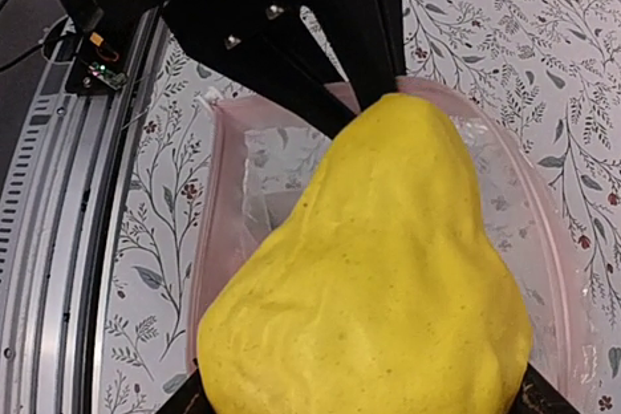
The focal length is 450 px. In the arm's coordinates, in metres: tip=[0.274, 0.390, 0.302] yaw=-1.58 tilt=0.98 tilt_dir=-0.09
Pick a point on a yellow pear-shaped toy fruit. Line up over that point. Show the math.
Yellow pear-shaped toy fruit: pixel (369, 303)
Where the gripper would land: (363, 385)
Gap right in the image: about -0.002 m
Gap up in the image: about 0.013 m
Image right, in the arm's axes = (cos(yaw), sin(yaw)) = (cos(-1.58), sin(-1.58)) = (-0.009, -1.000)
Image up, in the arm's axes = (-sin(yaw), cos(yaw)) = (1.000, -0.009)
Move = gap right * image right + gap up * image up = -0.002 * (-0.009, -1.000) + 0.013 * (1.000, -0.009) = (0.013, 0.002) m
New position = tip + move = (0.274, 0.390) + (0.013, 0.002) = (0.287, 0.392) m
Distance to move = sqrt(0.013^2 + 0.002^2) = 0.013 m
Already lined up (within 0.02 m)? 0.013 < 0.02, so yes
